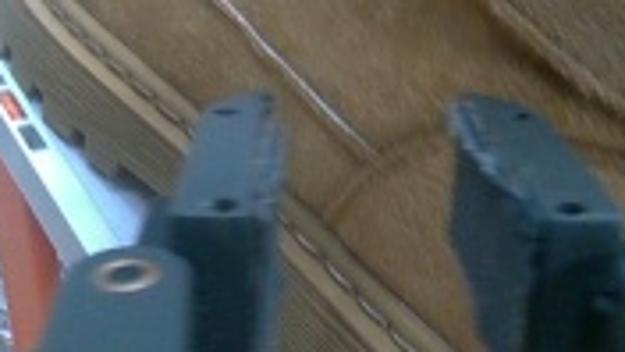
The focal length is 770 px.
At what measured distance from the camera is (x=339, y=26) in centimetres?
16.5

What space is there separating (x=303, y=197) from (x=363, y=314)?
0.095 feet

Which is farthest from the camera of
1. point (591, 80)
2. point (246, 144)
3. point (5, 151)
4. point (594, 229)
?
point (5, 151)

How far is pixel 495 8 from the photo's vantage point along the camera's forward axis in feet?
0.485

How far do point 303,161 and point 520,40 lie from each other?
0.172 feet

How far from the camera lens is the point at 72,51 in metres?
0.194

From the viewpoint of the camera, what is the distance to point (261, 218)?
8.4 centimetres

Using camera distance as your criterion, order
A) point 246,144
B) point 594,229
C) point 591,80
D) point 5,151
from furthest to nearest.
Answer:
1. point 5,151
2. point 591,80
3. point 246,144
4. point 594,229

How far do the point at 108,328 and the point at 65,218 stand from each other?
12.4 cm

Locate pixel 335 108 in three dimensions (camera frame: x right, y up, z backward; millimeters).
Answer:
(5, 14, -166)

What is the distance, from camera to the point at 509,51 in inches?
5.87

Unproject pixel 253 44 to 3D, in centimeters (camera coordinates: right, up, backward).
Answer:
(-1.3, 3.0, -17.3)

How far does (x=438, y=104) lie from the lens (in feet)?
0.511

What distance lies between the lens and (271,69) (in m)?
0.172

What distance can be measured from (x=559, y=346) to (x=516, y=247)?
12mm

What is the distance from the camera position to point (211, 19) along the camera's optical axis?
0.178m

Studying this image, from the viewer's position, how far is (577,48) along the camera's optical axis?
141 mm

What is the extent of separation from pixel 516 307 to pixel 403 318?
0.073 metres

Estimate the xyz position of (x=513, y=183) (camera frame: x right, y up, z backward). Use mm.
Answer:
(23, -1, -88)

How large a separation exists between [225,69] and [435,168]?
0.055 m

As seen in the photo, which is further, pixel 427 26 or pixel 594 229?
pixel 427 26

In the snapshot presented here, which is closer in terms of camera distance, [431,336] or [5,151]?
[431,336]

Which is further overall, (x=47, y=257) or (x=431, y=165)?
(x=47, y=257)
